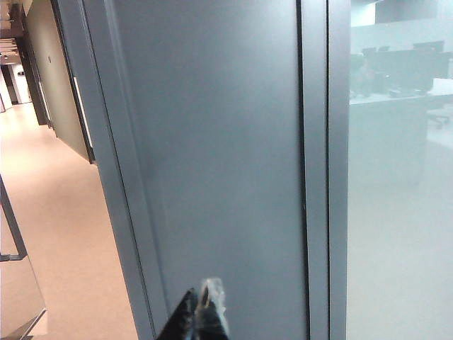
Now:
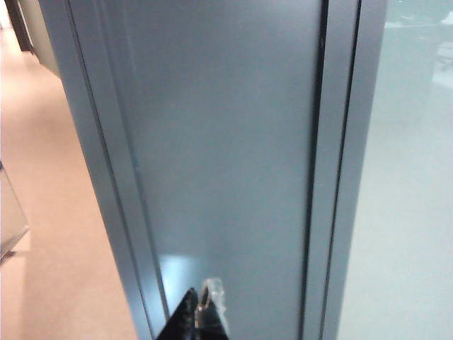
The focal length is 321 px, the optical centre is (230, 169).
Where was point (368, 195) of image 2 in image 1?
[358, 310]
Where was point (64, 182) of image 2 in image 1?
[79, 259]
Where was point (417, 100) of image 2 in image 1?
[386, 237]
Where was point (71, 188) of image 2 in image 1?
[87, 265]
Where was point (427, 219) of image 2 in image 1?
[412, 326]
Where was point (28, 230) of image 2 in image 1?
[45, 312]
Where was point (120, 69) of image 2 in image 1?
[160, 232]
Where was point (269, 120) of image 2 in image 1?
[271, 261]
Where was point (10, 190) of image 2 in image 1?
[31, 273]
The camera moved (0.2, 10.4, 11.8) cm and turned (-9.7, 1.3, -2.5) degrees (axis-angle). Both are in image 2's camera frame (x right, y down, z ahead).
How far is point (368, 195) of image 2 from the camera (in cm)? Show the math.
In image 1: (358, 310)
Lens distortion: small
Without the rotation = (358, 310) rotated by (9.7, -1.3, 2.5) degrees = (338, 253)
Shift in y = 253 - 195 = 58 px
Pixels from centre = 253 - 169 = 84 px
Depth = (focal length * move down - pixels from centre * move ahead) / shift = (321 * 10.4 - 84 * 11.8) / 58 = (3338.4 - 991.2) / 58 = 2347.2 / 58 = 40.5 cm
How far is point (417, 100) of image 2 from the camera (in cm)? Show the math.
In image 1: (386, 237)
Lens distortion: small
Without the rotation = (386, 237) rotated by (9.7, -1.3, 2.5) degrees = (372, 188)
Shift in y = 188 - 100 = 88 px
Pixels from centre = 188 - 169 = 19 px
Depth = (focal length * move down - pixels from centre * move ahead) / shift = (321 * 10.4 - 19 * 11.8) / 88 = (3338.4 - 224.2) / 88 = 3114.2 / 88 = 35.4 cm
